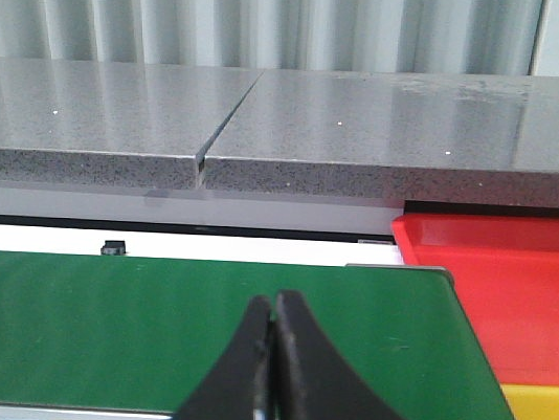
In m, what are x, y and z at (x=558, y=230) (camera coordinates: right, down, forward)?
(0.289, 0.021, 0.545)

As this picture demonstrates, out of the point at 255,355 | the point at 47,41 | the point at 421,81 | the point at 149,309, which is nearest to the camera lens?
the point at 255,355

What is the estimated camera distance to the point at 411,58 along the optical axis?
110.2 centimetres

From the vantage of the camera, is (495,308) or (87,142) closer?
(495,308)

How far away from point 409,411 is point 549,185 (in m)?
0.346

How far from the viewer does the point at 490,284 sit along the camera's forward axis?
502mm

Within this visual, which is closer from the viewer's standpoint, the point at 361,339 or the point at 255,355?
the point at 255,355

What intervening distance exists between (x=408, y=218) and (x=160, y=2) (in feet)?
2.614

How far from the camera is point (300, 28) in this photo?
43.18 inches

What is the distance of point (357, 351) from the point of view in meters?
0.304

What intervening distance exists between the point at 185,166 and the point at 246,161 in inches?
2.53

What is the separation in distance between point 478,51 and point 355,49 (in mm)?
255

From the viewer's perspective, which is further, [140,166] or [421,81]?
[421,81]

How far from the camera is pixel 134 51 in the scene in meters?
1.150

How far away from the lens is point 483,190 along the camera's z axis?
1.720ft

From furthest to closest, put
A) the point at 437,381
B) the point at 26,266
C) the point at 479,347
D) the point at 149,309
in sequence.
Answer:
the point at 26,266 → the point at 149,309 → the point at 479,347 → the point at 437,381

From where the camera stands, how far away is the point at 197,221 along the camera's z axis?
1.911 feet

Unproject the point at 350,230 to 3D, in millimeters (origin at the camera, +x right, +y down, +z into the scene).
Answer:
(78, 23, 573)

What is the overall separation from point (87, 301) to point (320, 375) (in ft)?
0.967

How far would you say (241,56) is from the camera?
1.132 m

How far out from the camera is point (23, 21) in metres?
1.134

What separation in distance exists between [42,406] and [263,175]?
1.060ft

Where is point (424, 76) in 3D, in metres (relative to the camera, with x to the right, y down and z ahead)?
(0.286, -0.263, 1.020)
